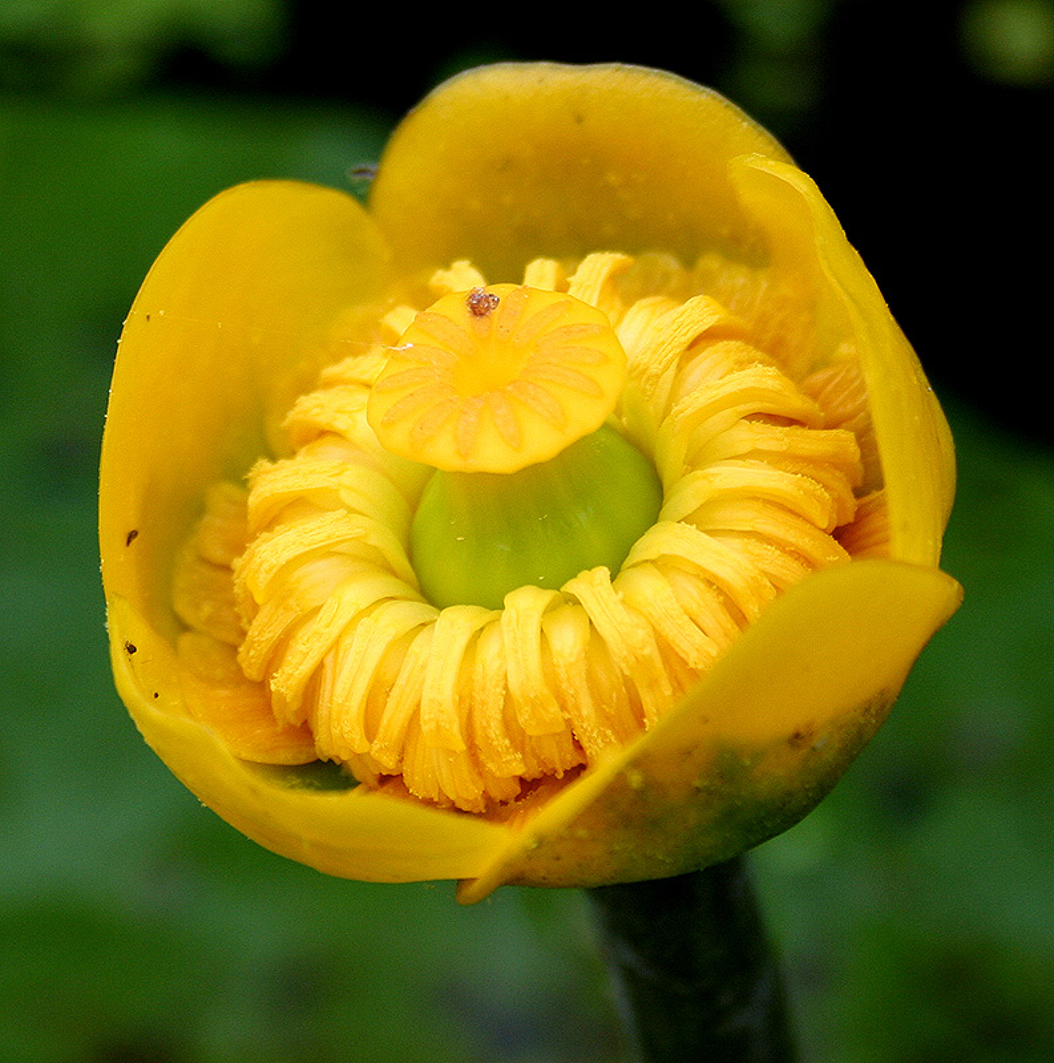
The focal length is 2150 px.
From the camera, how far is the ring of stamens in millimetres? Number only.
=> 91
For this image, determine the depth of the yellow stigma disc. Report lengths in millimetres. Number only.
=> 94
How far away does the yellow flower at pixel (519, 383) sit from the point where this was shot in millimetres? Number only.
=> 93
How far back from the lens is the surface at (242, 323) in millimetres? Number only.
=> 107
